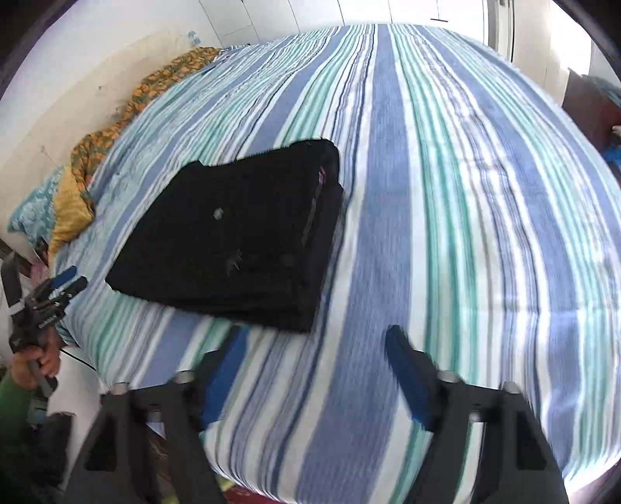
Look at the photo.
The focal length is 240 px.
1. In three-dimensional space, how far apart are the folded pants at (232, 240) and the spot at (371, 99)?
14.4in.
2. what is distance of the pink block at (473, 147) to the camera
I can't tell, because I don't see any pink block.
